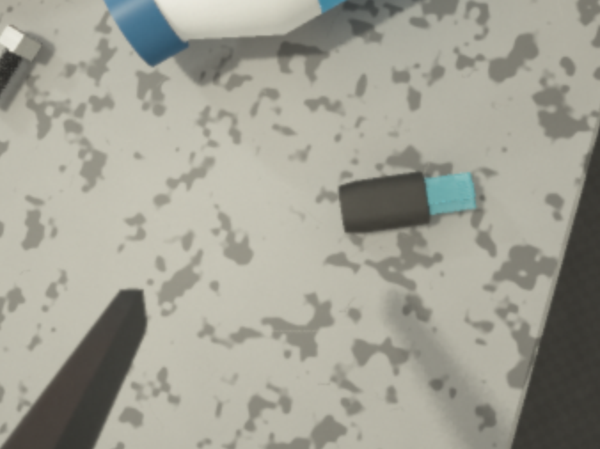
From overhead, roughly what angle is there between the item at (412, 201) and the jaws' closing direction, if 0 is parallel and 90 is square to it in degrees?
9
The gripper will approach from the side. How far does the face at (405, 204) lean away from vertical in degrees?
88
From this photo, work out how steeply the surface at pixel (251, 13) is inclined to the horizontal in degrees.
68
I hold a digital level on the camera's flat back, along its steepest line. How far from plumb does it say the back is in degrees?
82
